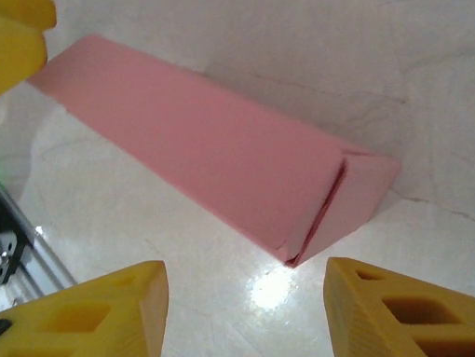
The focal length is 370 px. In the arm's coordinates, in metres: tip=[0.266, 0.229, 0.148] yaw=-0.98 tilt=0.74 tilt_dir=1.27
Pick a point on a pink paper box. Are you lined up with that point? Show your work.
Pink paper box: at (295, 187)
Going straight down, the gripper lands at: (360, 222)
Error right in the picture ~ 0.003 m
Error up in the picture ~ 0.023 m
Picture right, in the arm's axes = (cos(yaw), sin(yaw)) = (cos(-0.98), sin(-0.98)) = (0.557, -0.830)
Picture up, in the arm's axes = (-sin(yaw), cos(yaw)) = (0.830, 0.557)
Move = error right * picture right + error up * picture up = 0.003 * (0.557, -0.830) + 0.023 * (0.830, 0.557) = (0.021, 0.010) m
Target = tip + move = (0.266, 0.229) + (0.021, 0.010) = (0.287, 0.239) m
Length of the move = sqrt(0.021**2 + 0.010**2) = 0.023 m
Lined up (within 0.02 m)? 0.023 >= 0.02, so no
